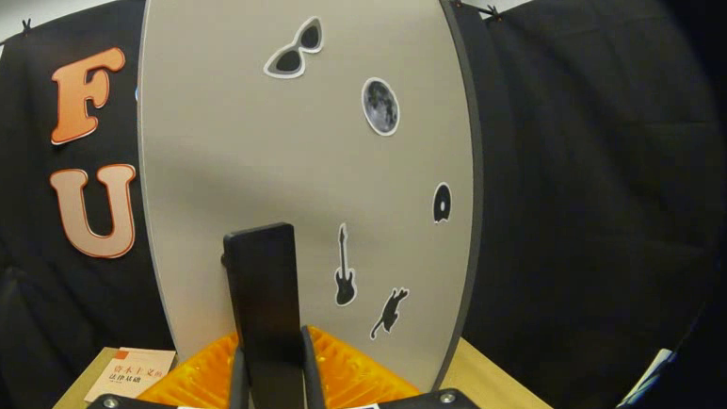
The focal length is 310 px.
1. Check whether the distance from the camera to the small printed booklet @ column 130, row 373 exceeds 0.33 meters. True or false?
True
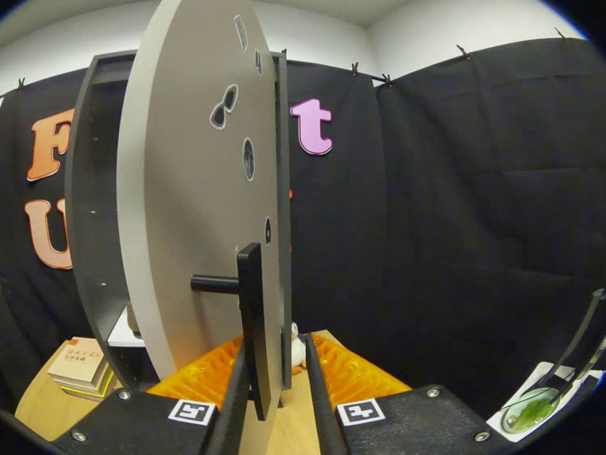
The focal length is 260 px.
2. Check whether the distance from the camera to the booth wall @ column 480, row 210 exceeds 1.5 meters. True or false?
False
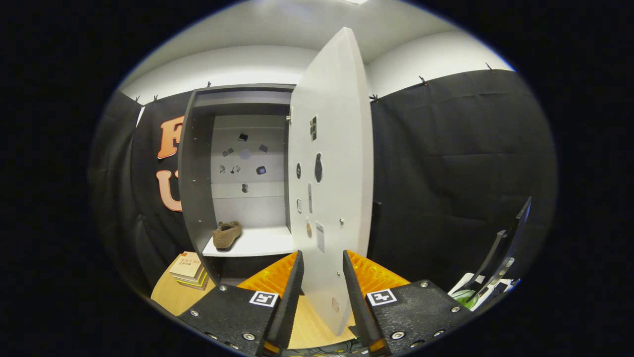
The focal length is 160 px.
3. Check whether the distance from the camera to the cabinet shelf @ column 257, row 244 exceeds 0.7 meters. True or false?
False
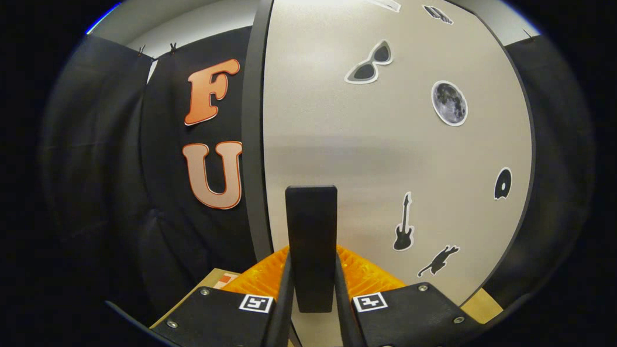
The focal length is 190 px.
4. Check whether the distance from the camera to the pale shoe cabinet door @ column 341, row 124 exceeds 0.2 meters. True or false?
False
